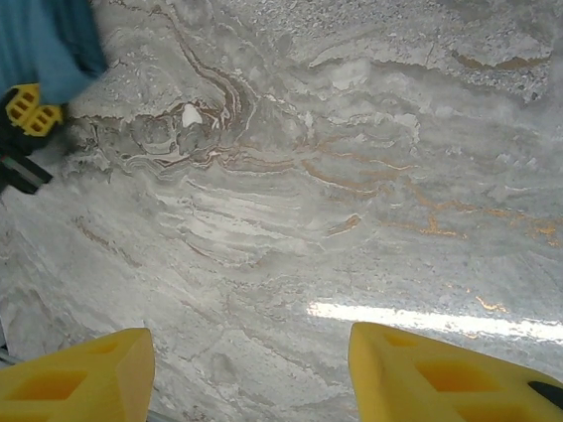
**Question:** How far ahead along the tool axis is the cloth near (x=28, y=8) from the TCP?
A. 33.5 cm
B. 22.5 cm
C. 15.1 cm
**Answer:** A.

**Question:** gripper to the cloth: go left or go right?
A. left
B. right
**Answer:** A.

**Question:** Determine, in the wrist camera frame, whether the TCP must shift up or down to point straight at the cloth.
A. up
B. down
**Answer:** A.

